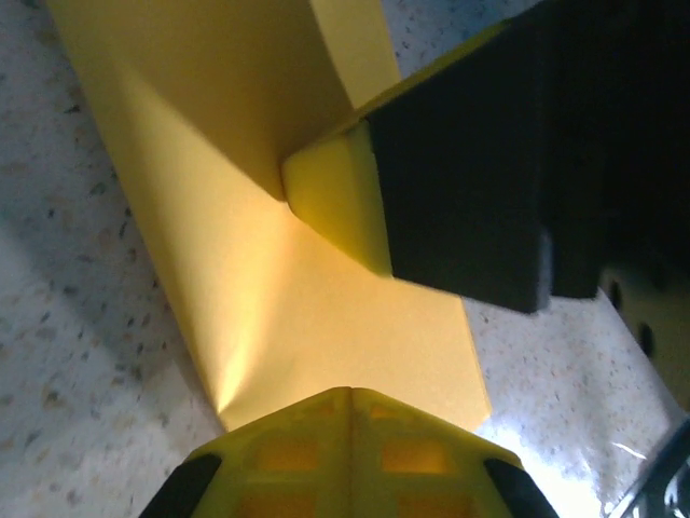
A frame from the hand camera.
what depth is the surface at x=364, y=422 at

roughly 7.4 cm

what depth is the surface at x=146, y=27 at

roughly 9.0 cm

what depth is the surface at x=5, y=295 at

roughly 8.6 cm

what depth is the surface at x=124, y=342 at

roughly 9.9 cm

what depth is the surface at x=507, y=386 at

roughly 18.4 cm

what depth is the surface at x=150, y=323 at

roughly 10.2 cm

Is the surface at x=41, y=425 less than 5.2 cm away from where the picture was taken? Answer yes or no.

no

